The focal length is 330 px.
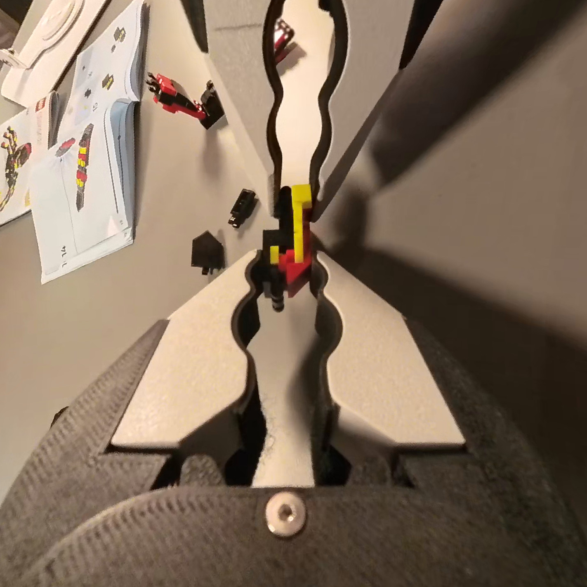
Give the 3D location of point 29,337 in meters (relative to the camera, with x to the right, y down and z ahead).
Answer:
(-0.200, 0.032, 0.249)

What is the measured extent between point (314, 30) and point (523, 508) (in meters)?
0.245

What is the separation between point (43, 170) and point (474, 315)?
0.326m

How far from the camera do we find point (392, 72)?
110 mm

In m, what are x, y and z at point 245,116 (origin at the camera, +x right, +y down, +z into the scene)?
(-0.018, -0.064, 0.117)

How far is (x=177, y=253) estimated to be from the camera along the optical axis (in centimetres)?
20.2

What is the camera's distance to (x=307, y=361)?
147 mm

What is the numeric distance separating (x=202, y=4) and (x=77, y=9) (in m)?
0.423

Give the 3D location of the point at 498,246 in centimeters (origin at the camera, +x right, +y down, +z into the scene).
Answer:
(7.7, -1.8, 12.6)

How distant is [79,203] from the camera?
24.6 cm

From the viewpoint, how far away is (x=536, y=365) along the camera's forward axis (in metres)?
0.111

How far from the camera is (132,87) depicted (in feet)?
0.875

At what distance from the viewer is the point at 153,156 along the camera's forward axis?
24.0cm

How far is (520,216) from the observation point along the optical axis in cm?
12.5

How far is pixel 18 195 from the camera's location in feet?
1.049

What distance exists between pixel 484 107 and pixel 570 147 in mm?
38

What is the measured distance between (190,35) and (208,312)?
276 millimetres
